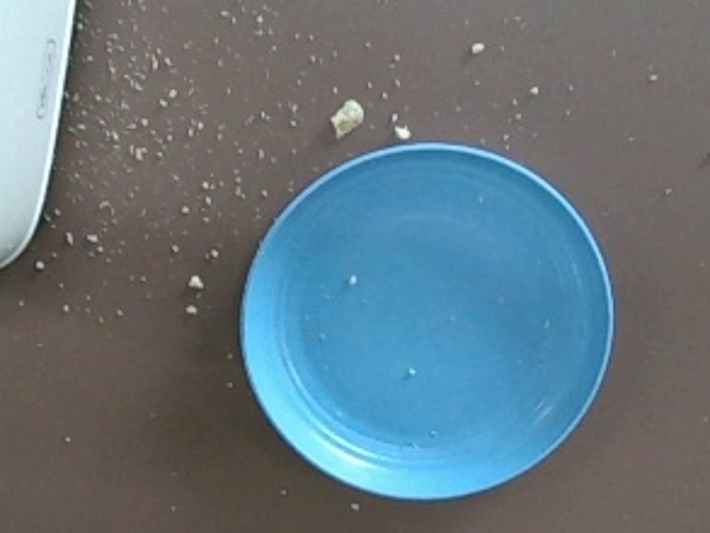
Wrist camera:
Guess how far the spot at pixel <284, 478> is from the lens.
A. 54.7 cm
B. 12.4 cm
C. 26.1 cm
A. 54.7 cm
I'd like the distance from the camera to the spot at pixel <493, 446>.
A. 52.9 cm
B. 12.7 cm
C. 25.9 cm
D. 108.1 cm
A. 52.9 cm
If you measured straight from the spot at pixel <355, 3> to the spot at pixel <284, 478> with a ruler, what would you get?
A. 26.7 cm
B. 16.7 cm
A. 26.7 cm
